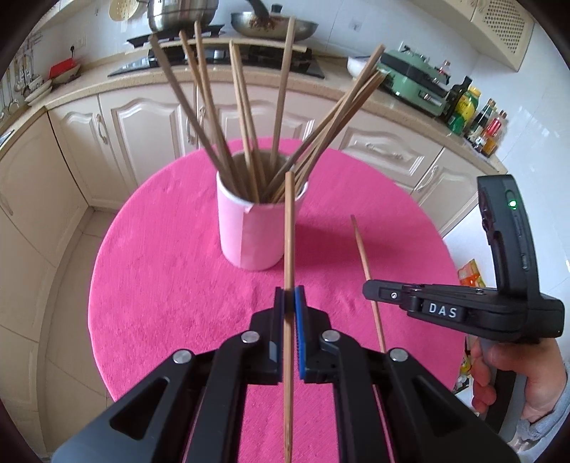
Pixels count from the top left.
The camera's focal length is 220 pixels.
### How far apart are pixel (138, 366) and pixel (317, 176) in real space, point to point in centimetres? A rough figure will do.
Around 38 cm.

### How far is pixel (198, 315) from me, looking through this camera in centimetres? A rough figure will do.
Around 20 cm.

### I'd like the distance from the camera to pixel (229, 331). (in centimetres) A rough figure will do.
Around 20 cm.

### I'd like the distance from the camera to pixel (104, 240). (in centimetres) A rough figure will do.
Around 22 cm.

